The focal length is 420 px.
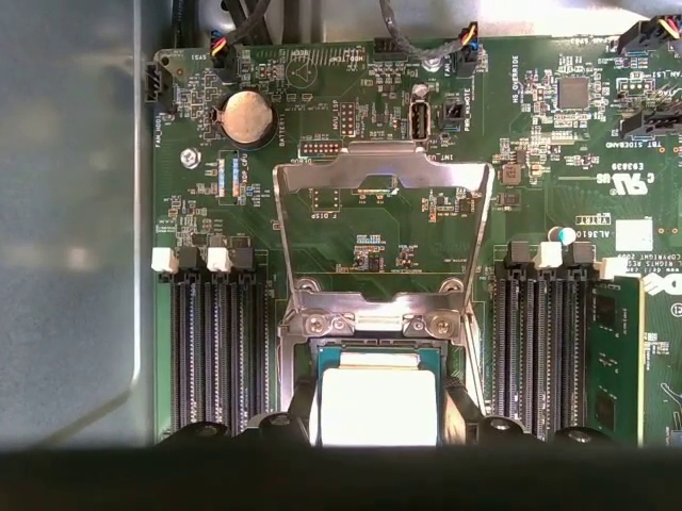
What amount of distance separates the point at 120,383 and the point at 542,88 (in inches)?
7.49

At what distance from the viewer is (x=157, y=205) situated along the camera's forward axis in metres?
0.167

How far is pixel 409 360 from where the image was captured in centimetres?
17.3

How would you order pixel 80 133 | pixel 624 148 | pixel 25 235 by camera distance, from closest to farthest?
pixel 25 235
pixel 80 133
pixel 624 148

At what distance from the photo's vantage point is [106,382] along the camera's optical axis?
143 millimetres

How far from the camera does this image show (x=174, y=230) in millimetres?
167

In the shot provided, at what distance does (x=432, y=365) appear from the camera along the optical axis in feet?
0.544

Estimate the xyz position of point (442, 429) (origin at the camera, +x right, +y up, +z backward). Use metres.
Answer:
(0.042, -0.071, -0.176)

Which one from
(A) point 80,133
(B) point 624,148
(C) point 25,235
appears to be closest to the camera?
(C) point 25,235

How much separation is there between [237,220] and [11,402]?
9.0cm

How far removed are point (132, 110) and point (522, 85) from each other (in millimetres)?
148

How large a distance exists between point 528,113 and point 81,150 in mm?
155

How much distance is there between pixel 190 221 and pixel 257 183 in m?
0.031

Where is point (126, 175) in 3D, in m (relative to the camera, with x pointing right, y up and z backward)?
(-0.080, 0.032, -0.156)

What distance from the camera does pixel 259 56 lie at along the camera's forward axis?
0.537ft

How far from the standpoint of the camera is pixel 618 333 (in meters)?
0.134

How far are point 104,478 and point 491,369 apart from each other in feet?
0.420

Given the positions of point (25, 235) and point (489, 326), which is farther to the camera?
point (489, 326)

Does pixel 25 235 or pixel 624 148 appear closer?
pixel 25 235

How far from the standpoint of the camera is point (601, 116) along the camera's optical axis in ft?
0.507

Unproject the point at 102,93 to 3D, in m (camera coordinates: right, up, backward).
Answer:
(-0.080, 0.056, -0.140)

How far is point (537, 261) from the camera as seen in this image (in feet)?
0.471

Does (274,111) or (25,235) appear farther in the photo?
(274,111)
